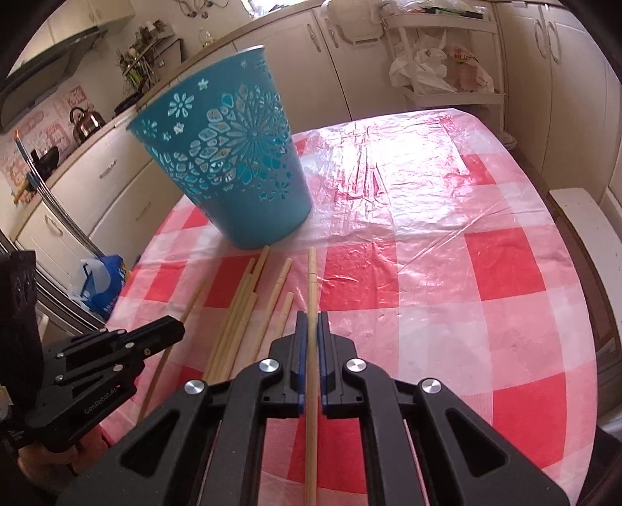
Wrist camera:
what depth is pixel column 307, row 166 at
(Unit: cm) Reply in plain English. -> That's 28.6 centimetres.
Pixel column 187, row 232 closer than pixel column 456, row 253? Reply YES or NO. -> NO
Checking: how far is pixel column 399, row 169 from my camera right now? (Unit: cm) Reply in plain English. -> That's 22.4 centimetres.
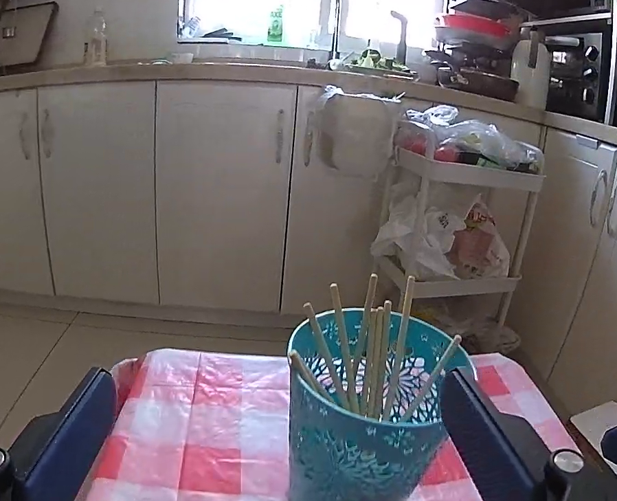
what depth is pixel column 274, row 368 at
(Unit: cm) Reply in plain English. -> That's 49.3 centimetres.
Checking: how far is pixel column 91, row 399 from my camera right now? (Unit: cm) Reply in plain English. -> That's 9.4 centimetres.
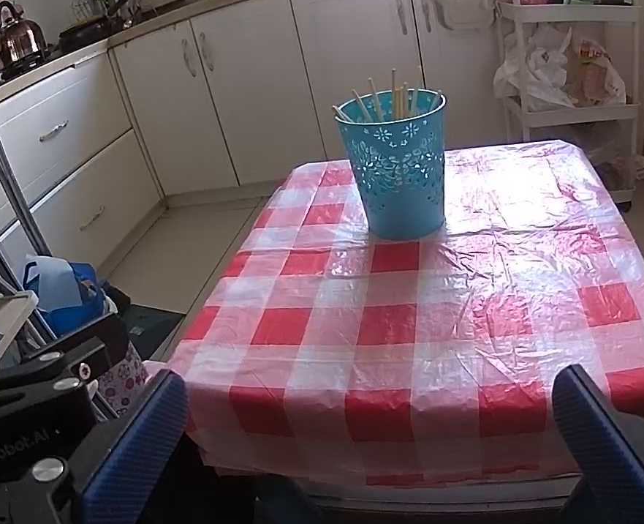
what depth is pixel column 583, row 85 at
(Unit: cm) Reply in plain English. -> That's 102.0 centimetres.
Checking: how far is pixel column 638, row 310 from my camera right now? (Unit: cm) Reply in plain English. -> That's 34.8 centimetres.
